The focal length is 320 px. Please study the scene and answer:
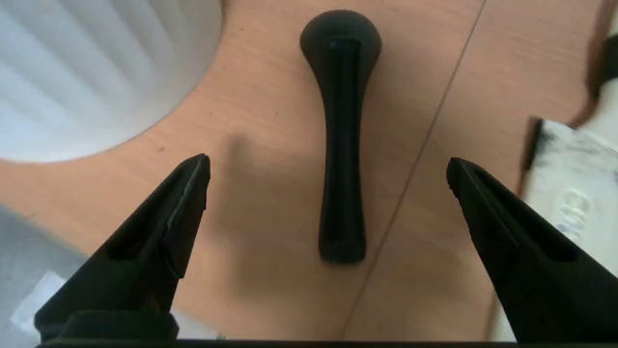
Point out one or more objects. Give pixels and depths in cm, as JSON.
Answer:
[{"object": "utensil", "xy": [337, 135], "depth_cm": 14.5}]

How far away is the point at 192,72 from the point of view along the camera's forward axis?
0.17m

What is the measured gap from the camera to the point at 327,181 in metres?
0.14

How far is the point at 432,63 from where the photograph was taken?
0.570 feet

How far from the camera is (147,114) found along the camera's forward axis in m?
0.16

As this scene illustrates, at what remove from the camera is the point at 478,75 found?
17.2cm

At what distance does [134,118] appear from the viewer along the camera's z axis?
15.8cm

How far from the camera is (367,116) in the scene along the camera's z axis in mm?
161

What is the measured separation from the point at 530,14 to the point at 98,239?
27.7 centimetres

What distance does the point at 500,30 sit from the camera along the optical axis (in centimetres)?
18.6

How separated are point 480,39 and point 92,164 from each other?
0.739ft

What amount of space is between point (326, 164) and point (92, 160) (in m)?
0.12

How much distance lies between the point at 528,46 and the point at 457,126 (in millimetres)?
77

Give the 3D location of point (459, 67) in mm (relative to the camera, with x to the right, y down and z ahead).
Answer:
(84, -59, 173)

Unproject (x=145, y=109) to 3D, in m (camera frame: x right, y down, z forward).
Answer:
(-0.082, -0.032, 0.158)

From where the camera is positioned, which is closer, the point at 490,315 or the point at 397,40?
the point at 490,315
